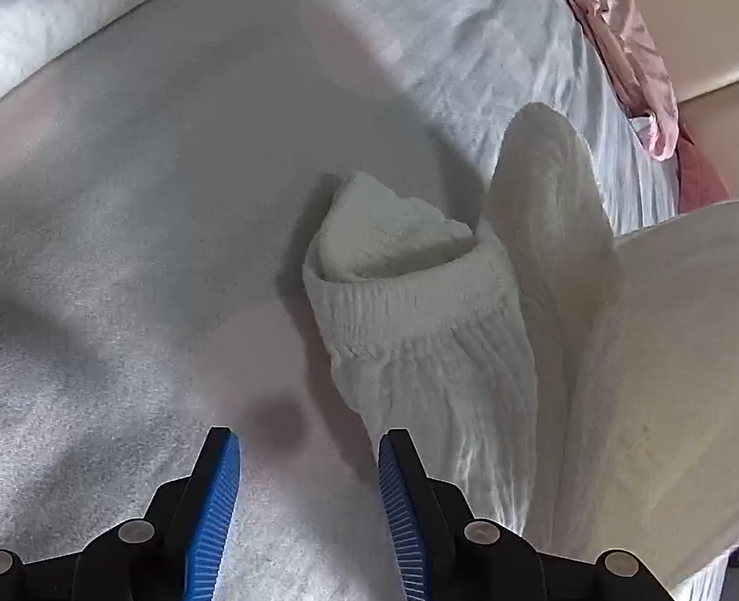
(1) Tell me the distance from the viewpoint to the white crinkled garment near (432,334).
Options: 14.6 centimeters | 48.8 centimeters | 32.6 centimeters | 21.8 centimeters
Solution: 14.6 centimeters
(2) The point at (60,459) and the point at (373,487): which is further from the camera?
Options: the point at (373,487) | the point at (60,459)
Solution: the point at (373,487)
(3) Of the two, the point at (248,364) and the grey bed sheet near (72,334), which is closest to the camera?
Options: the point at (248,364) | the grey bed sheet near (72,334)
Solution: the grey bed sheet near (72,334)
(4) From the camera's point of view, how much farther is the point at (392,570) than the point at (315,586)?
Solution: 2.3 centimeters
